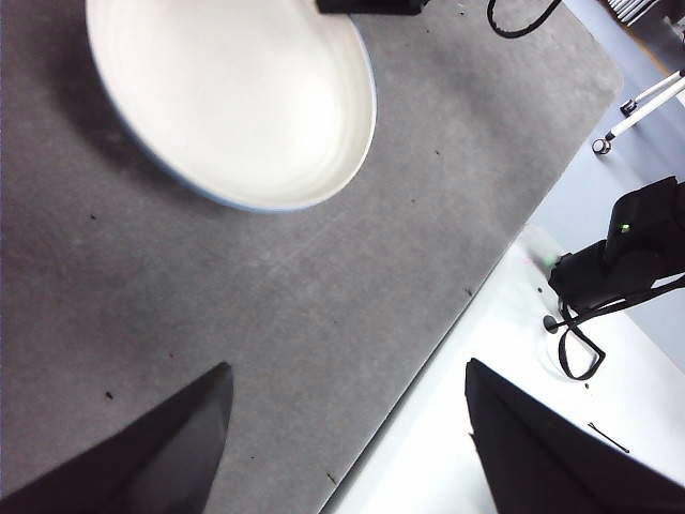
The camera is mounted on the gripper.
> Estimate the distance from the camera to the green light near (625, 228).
47.2cm
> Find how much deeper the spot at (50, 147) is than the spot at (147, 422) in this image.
25.1cm
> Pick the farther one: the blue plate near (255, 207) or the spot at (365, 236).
The spot at (365, 236)
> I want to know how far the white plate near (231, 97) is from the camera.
41.6cm
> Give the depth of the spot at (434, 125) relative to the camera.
54.7cm
